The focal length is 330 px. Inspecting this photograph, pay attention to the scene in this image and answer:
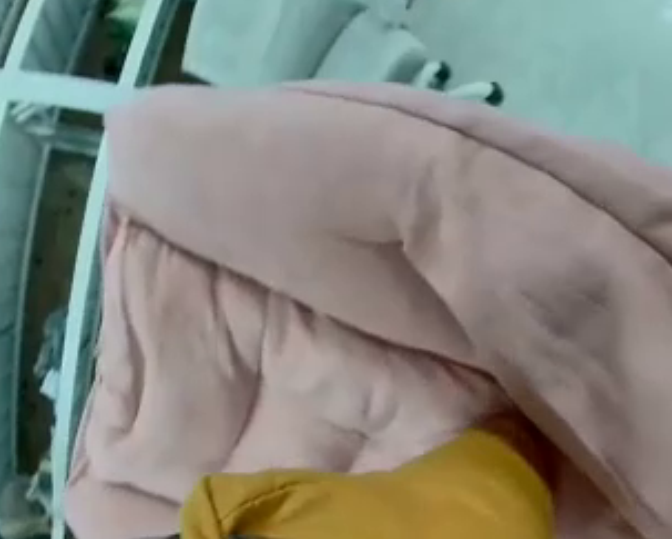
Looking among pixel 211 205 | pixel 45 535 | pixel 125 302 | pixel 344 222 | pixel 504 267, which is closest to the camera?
pixel 504 267

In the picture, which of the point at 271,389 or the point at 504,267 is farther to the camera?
the point at 271,389

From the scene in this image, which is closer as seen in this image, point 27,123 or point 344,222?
point 344,222

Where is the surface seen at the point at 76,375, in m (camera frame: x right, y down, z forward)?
(-0.940, 0.347, 0.941)

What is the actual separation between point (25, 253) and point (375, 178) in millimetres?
1832

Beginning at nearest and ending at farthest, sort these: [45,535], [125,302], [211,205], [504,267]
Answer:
[504,267] → [211,205] → [125,302] → [45,535]

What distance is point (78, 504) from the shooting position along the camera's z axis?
0.324 m

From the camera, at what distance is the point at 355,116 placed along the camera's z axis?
0.650 ft

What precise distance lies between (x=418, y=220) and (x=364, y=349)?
0.534ft

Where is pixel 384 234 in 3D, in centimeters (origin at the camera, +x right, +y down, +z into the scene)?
(2.9, -2.1, 21.9)

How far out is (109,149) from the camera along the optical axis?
30.9 centimetres

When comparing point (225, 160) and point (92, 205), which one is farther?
point (92, 205)

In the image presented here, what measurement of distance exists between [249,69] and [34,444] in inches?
86.24

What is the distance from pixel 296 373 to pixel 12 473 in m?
2.177

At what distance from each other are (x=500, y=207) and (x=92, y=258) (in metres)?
1.194

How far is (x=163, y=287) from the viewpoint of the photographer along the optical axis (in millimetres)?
327

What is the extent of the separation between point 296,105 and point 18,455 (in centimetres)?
231.5

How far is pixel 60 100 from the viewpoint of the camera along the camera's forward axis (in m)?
0.887

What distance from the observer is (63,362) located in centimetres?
88.8

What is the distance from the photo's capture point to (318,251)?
26.0 cm

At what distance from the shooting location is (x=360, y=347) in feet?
1.072

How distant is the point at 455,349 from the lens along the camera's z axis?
29.0 cm

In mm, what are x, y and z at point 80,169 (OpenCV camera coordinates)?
(-1211, -600, 1425)
